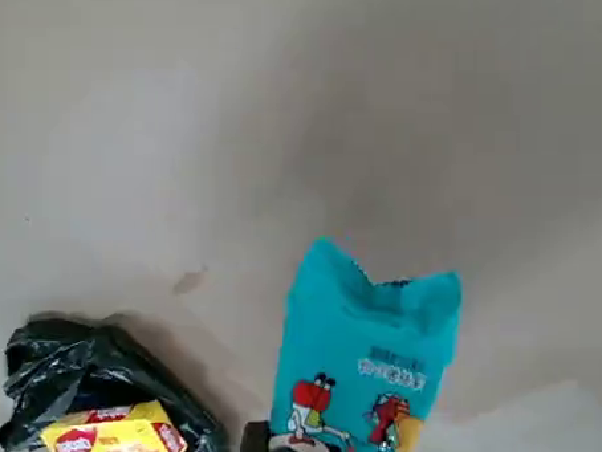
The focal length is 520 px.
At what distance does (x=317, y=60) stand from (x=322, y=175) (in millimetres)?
107

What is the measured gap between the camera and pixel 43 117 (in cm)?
52.2

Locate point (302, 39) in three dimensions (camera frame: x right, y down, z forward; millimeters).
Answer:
(2, -149, 423)

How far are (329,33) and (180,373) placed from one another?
51.4 centimetres

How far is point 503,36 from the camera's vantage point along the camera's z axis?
390mm

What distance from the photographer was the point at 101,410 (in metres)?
0.71

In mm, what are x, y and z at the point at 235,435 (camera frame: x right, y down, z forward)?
(-104, 332, 790)

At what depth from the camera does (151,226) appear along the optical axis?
57.3 cm

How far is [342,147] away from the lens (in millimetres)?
469

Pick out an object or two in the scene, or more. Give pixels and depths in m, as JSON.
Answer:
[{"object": "teal packet", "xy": [363, 354], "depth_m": 0.134}]

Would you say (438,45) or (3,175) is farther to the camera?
(3,175)

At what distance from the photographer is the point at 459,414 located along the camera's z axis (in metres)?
0.64

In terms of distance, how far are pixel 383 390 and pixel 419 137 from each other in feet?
1.14

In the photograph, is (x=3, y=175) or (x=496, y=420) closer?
(x=3, y=175)

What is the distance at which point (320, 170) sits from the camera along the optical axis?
1.601 ft

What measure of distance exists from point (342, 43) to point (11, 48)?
309mm

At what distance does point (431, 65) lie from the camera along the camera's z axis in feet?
1.35

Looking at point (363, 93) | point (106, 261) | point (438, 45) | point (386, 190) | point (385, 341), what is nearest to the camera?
point (385, 341)
